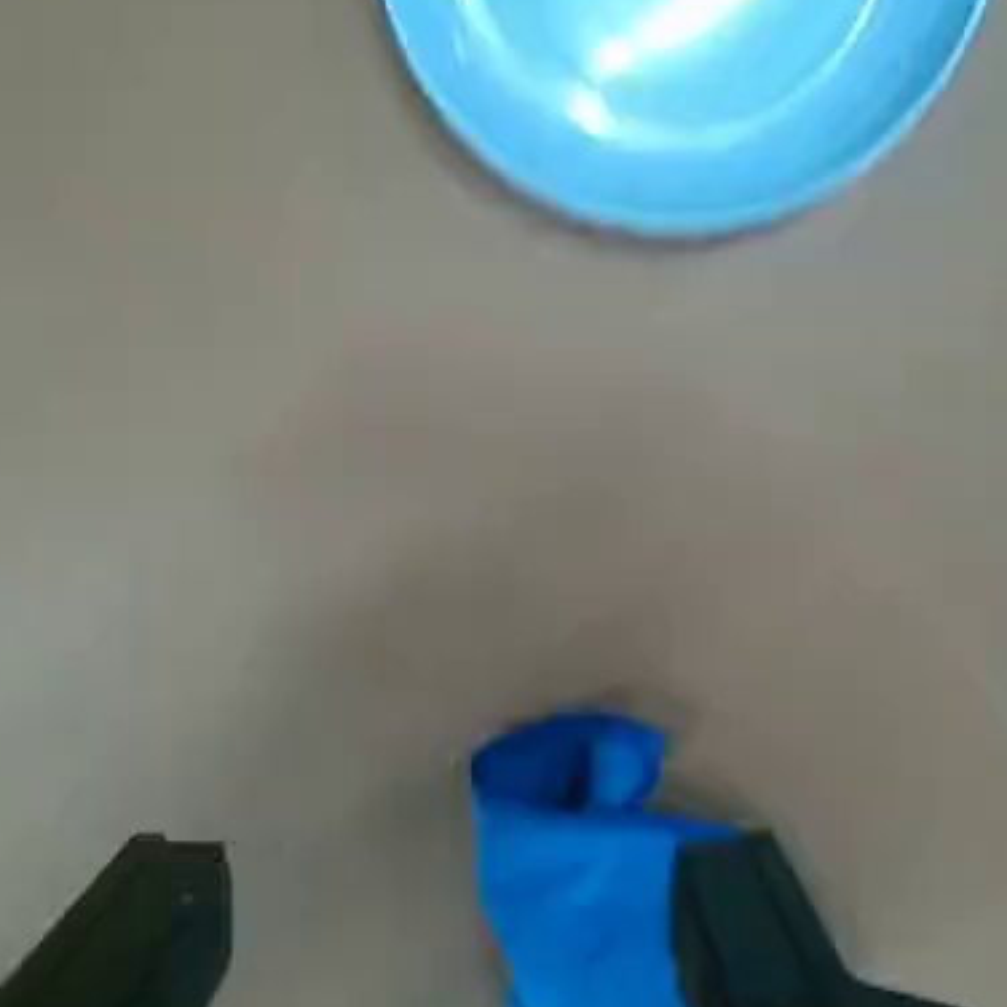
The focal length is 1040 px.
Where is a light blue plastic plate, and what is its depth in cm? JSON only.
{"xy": [678, 57], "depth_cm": 34.3}
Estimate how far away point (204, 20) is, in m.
0.35
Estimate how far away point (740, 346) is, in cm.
37.0
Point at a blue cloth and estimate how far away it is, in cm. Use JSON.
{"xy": [577, 866], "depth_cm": 37.2}
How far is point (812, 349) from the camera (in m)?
0.37
